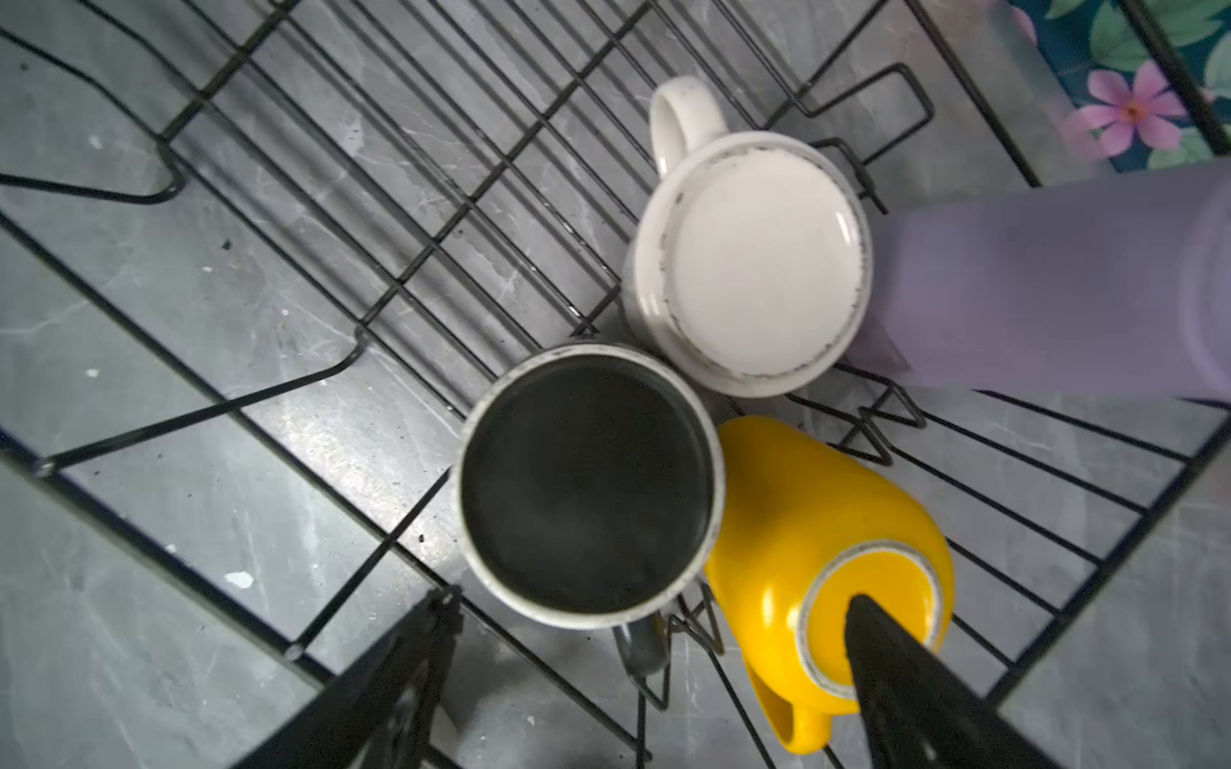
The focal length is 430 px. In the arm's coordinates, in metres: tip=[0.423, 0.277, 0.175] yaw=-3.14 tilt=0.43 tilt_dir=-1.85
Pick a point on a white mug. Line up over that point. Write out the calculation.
White mug: at (752, 266)
Where the gripper would land: (624, 544)
Offset right in the picture ≈ 0.042 m
Offset up in the picture ≈ 0.080 m
Picture right, in the arm's axes = (cos(yaw), sin(yaw)) = (cos(-3.14), sin(-3.14)) = (-1.000, -0.002)
Picture up, in the arm's axes = (-sin(yaw), cos(yaw)) = (0.002, -1.000)
Move = offset right × picture right + offset up × picture up = 0.042 × (-1.000, -0.002) + 0.080 × (0.002, -1.000) = (-0.042, -0.080) m
New position = tip + move = (0.423, 0.277) + (-0.042, -0.080) = (0.381, 0.197) m
Distance to move = √((-0.042)² + (-0.080)²) = 0.090 m
Lined up already (within 0.02 m)? 0.090 ≥ 0.02, so no
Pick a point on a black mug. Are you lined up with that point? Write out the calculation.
Black mug: at (585, 486)
Where the gripper would land: (624, 544)
Offset right in the picture ≈ -0.011 m
Offset up in the picture ≈ 0.017 m
Picture right, in the arm's axes = (cos(yaw), sin(yaw)) = (cos(-3.14), sin(-3.14)) = (-1.000, -0.002)
Picture up, in the arm's axes = (-sin(yaw), cos(yaw)) = (0.002, -1.000)
Move = offset right × picture right + offset up × picture up = -0.011 × (-1.000, -0.002) + 0.017 × (0.002, -1.000) = (0.011, -0.017) m
New position = tip + move = (0.423, 0.277) + (0.011, -0.017) = (0.434, 0.260) m
Distance to move = √(0.011² + (-0.017)²) = 0.02025 m
Lined up (within 0.02 m)? 0.02025 ≥ 0.02, so no
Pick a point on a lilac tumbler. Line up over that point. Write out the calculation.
Lilac tumbler: at (1033, 286)
Where the gripper would land: (624, 544)
Offset right in the picture ≈ 0.134 m
Offset up in the picture ≈ 0.074 m
Picture right, in the arm's axes = (cos(yaw), sin(yaw)) = (cos(-3.14), sin(-3.14)) = (-1.000, -0.002)
Picture up, in the arm's axes = (-sin(yaw), cos(yaw)) = (0.002, -1.000)
Move = offset right × picture right + offset up × picture up = 0.134 × (-1.000, -0.002) + 0.074 × (0.002, -1.000) = (-0.134, -0.074) m
New position = tip + move = (0.423, 0.277) + (-0.134, -0.074) = (0.289, 0.203) m
Distance to move = √((-0.134)² + (-0.074)²) = 0.153 m
Lined up already (within 0.02 m)? 0.153 ≥ 0.02, so no
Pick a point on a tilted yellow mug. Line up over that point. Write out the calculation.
Tilted yellow mug: at (799, 532)
Where the gripper would land: (624, 544)
Offset right in the picture ≈ 0.056 m
Offset up in the picture ≈ 0.000 m
Picture right, in the arm's axes = (cos(yaw), sin(yaw)) = (cos(-3.14), sin(-3.14)) = (-1.000, -0.002)
Picture up, in the arm's axes = (-sin(yaw), cos(yaw)) = (0.002, -1.000)
Move = offset right × picture right + offset up × picture up = 0.056 × (-1.000, -0.002) + 0.000 × (0.002, -1.000) = (-0.056, 0.000) m
New position = tip + move = (0.423, 0.277) + (-0.056, 0.000) = (0.367, 0.277) m
Distance to move = √((-0.056)² + 0.000²) = 0.056 m
Lined up already (within 0.02 m)? 0.056 ≥ 0.02, so no
